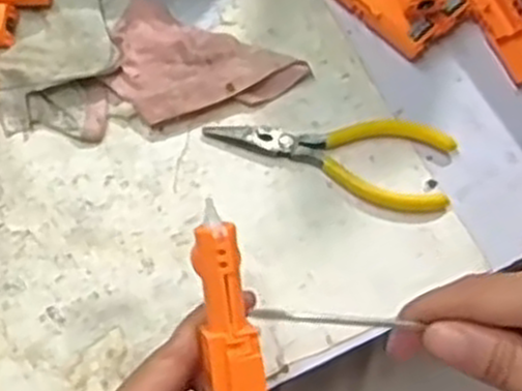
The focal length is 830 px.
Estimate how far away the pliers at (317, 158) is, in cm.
44.5
